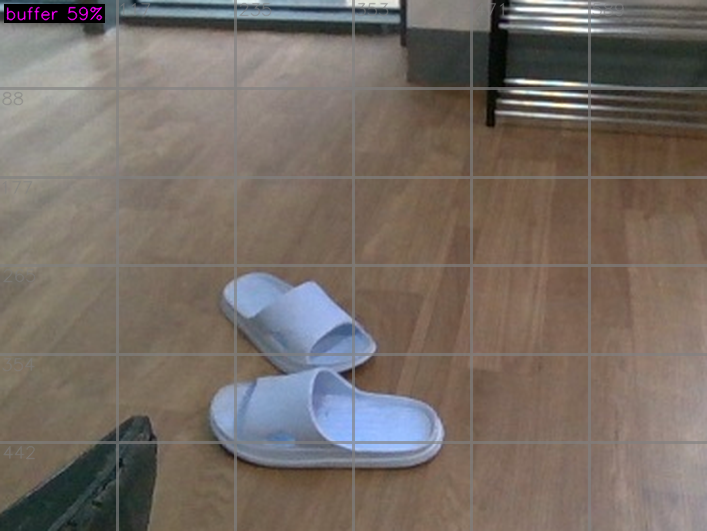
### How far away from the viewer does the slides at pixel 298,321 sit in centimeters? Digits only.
87.9

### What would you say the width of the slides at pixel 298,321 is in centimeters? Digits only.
10.7

